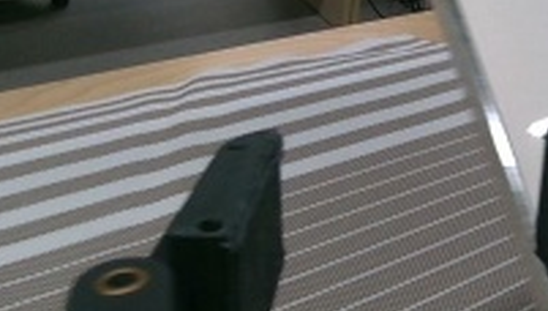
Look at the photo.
From the viewpoint of this photo, pixel [344, 257] is 28.4 cm away.
Along the optical axis, pixel [23, 140] is offset behind pixel [429, 298] by 8.8 cm.
Seen from the camera, pixel [115, 31] lies at a depth of 170.9 cm.
Comparing pixel [254, 287] with pixel [72, 39], the object at greater depth is pixel [72, 39].
Pixel [260, 72] and pixel [344, 257] sit about 19.0 cm from each other.
The distance separating pixel [254, 287] and pixel [23, 140] is roughly 30.5 cm.
The image puts pixel [260, 72] at a depth of 43.3 cm.
